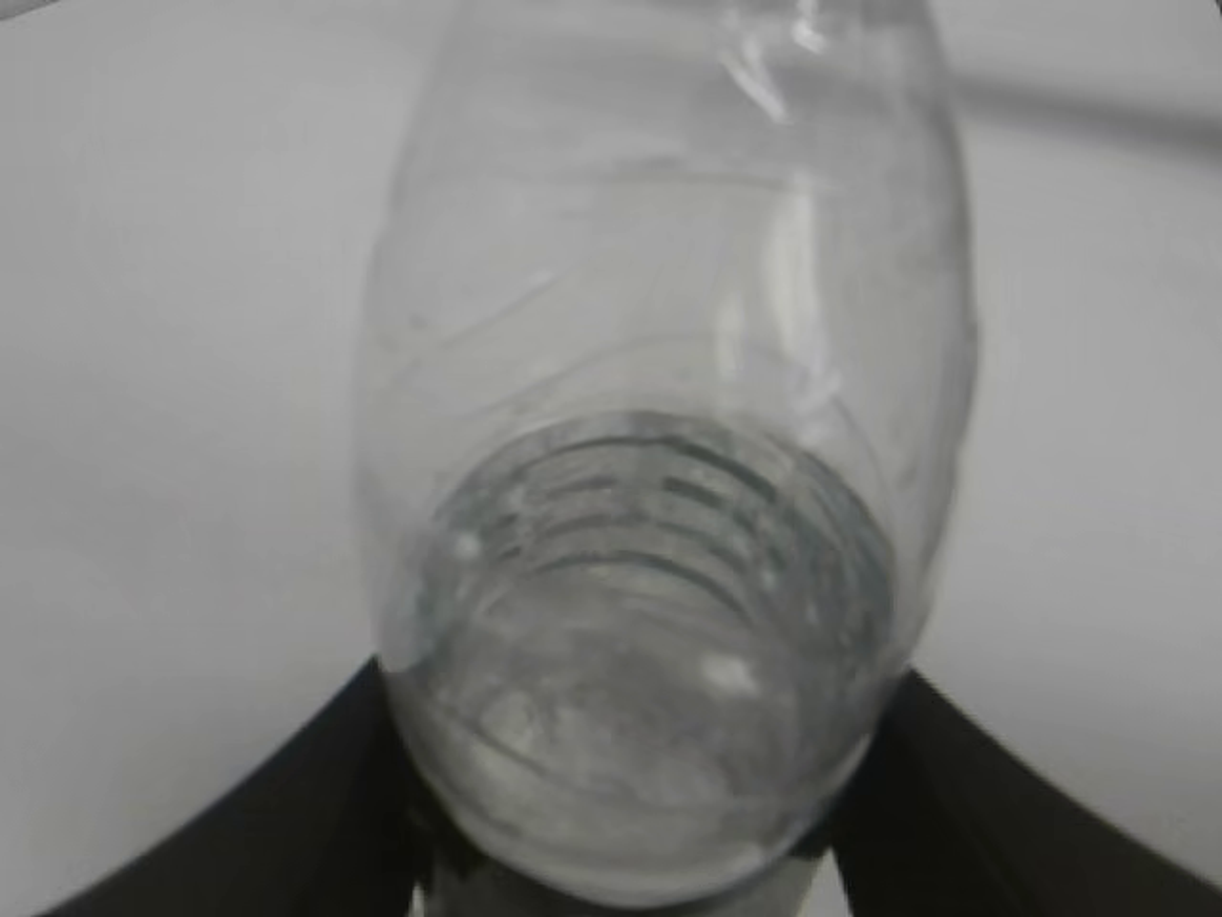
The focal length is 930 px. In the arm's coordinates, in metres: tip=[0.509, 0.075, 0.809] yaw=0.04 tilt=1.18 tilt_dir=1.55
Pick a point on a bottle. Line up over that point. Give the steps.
Bottle: pixel (673, 325)
Spot straight below the gripper: (584, 862)
Error right in the picture ≈ 0.021 m
Error up in the picture ≈ 0.151 m
Picture right, in the arm's axes = (cos(yaw), sin(yaw)) = (cos(0.04), sin(0.04)) = (0.999, 0.040)
Picture up, in the arm's axes = (-sin(yaw), cos(yaw)) = (-0.040, 0.999)
Move = error right × picture right + error up × picture up = 0.021 × (0.999, 0.040) + 0.151 × (-0.040, 0.999) = (0.015, 0.152) m
Goal = tip + move = (0.509, 0.075) + (0.015, 0.152) = (0.524, 0.227) m
Distance to move = √(0.015² + 0.152²) = 0.153 m
Lined up before moving (within 0.02 m)? 0.153 ≥ 0.02, so no
